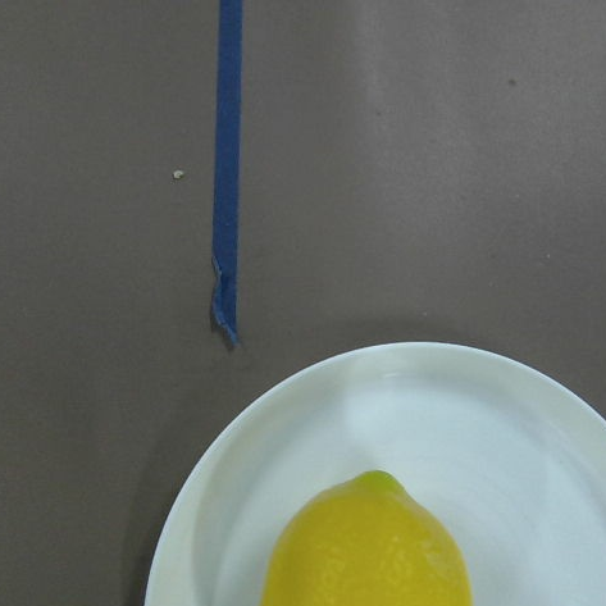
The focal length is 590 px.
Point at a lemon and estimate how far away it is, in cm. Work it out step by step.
Pixel: (361, 551)
Endpoints: (277, 542), (454, 542)
Apparent size = 454 - 277 = 177 px
Real size ~ 5.3 cm
Distance from the camera = focal length * real size / apparent size = 590 * 5.3 / 177 = 17.7 cm
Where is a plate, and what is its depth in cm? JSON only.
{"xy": [555, 513], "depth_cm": 22.0}
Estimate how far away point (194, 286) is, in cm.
22.8
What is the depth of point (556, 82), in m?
0.252
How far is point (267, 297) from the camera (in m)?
0.230
